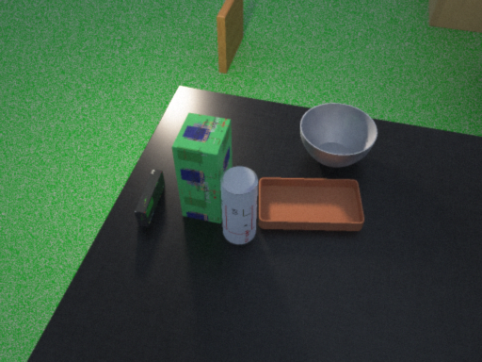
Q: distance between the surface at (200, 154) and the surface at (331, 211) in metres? 0.263
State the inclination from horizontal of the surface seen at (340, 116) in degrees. 70
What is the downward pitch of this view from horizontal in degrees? 49
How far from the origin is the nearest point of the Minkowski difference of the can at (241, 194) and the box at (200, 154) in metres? 0.008
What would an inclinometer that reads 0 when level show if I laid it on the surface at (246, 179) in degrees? 0
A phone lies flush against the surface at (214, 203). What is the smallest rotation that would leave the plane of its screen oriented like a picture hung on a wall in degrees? 0
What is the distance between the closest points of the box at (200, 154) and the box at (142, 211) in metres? 0.049
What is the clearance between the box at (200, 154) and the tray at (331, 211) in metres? 0.046
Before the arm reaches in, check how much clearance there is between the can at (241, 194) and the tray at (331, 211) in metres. 0.008
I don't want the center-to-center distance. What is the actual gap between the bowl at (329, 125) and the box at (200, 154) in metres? 0.137
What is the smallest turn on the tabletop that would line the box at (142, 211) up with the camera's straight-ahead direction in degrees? 11
